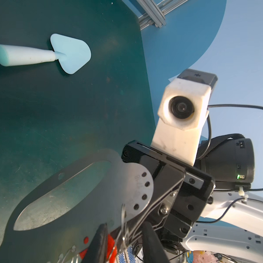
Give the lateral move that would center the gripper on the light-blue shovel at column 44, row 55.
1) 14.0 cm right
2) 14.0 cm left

2

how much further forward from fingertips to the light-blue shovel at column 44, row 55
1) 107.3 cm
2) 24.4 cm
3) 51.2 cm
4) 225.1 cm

2

